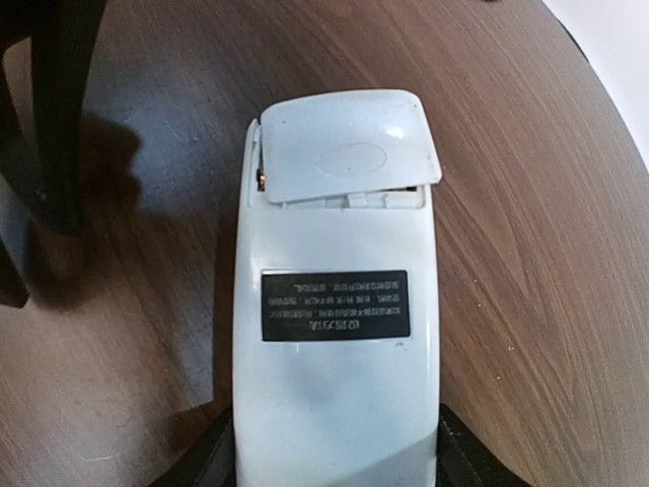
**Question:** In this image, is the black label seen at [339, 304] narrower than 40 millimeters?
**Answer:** Yes

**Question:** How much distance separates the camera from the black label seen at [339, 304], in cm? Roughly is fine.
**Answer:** 8

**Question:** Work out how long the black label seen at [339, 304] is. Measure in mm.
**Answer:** 36

